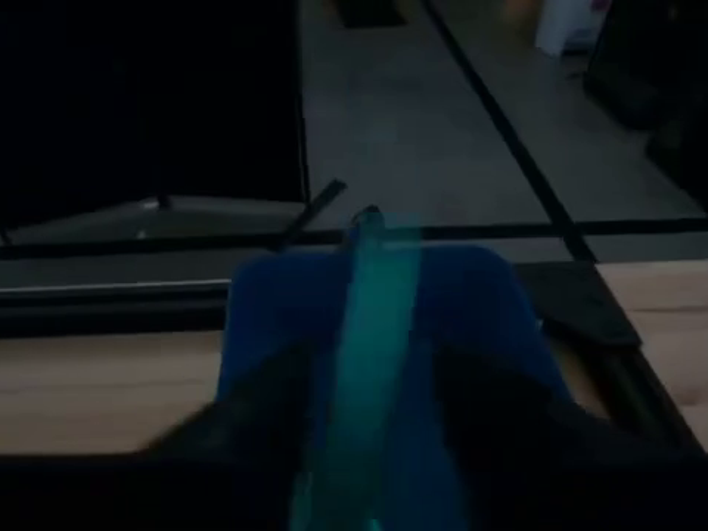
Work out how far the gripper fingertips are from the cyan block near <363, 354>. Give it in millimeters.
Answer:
My estimate: 21 millimeters.
